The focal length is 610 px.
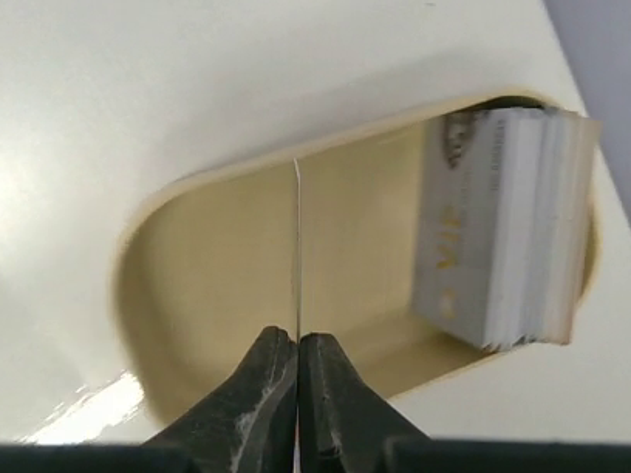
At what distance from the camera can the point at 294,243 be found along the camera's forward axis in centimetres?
25.7

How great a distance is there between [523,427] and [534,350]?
42mm

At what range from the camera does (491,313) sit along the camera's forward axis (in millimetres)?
223

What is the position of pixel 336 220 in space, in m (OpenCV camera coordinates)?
(0.009, -0.007, 0.260)

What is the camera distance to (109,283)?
0.237 m

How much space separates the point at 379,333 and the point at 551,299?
0.249 feet

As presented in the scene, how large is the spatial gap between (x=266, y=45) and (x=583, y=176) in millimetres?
132

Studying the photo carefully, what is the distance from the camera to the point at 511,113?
21.7 centimetres

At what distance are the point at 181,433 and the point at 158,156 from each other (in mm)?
175

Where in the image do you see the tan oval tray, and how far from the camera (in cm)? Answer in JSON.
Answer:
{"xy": [206, 347], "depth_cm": 25.1}

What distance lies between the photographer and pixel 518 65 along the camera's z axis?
281 mm

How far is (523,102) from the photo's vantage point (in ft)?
0.751

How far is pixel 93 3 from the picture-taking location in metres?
0.224

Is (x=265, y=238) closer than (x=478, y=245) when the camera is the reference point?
No

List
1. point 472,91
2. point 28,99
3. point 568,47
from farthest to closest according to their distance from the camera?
point 568,47
point 472,91
point 28,99

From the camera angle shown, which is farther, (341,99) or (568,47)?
(568,47)

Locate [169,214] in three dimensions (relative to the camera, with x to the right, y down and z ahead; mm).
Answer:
(-58, -9, 240)

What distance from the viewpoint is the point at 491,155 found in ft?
0.734
